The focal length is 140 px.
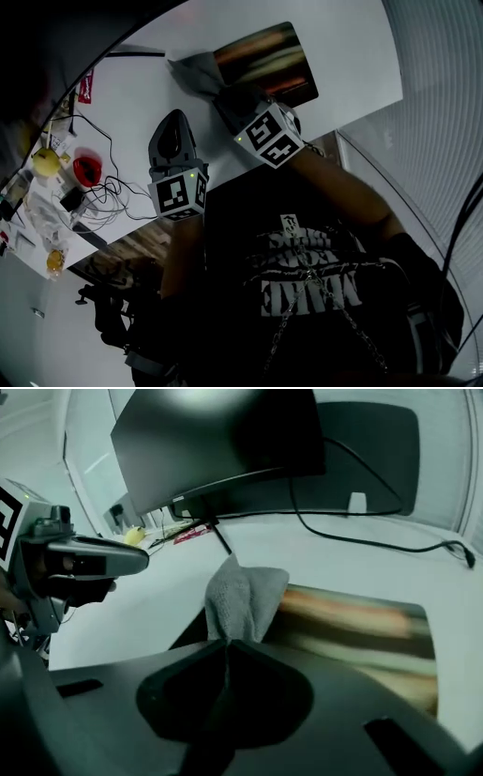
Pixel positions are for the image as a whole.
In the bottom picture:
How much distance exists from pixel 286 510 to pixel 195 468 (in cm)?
25.6

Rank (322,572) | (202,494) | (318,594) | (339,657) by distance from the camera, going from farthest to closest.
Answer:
(202,494)
(322,572)
(318,594)
(339,657)

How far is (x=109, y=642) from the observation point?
149 millimetres

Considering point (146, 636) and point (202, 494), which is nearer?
point (146, 636)

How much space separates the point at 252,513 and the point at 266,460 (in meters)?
0.250

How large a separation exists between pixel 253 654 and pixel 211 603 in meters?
0.074

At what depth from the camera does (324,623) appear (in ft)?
0.396

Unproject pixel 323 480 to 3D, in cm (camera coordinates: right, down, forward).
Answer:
(19.4, -22.6, 25.7)

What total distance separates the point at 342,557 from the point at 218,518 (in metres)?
0.412

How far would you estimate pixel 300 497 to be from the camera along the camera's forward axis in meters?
0.313

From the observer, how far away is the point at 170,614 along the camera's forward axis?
17.3cm

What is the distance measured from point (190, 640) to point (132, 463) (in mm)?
534

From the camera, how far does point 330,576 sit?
166 mm

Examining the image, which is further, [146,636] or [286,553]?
[286,553]

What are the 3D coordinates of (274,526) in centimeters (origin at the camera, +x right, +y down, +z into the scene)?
(7.8, -12.8, 31.2)

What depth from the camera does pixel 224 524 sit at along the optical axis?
0.397 m

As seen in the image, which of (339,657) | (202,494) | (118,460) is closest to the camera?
(339,657)

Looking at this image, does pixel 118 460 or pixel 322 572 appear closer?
pixel 322 572

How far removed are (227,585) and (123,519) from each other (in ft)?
2.499

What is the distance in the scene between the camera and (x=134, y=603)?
0.206 meters

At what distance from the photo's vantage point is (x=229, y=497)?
400 mm

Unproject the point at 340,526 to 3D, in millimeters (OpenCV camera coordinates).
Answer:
(208, -111, 253)

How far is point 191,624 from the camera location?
156 mm
